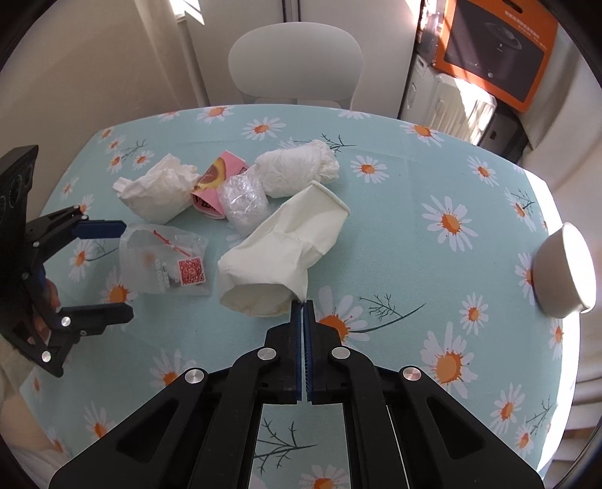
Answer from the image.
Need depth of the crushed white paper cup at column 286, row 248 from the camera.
The crushed white paper cup at column 286, row 248 sits about 13.1 centimeters away.

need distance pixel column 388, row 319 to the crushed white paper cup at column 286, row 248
The distance is about 9.7 centimeters.

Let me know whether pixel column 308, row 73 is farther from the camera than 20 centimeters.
yes

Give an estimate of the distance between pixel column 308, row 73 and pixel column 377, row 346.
Estimated: 69.4 centimeters.

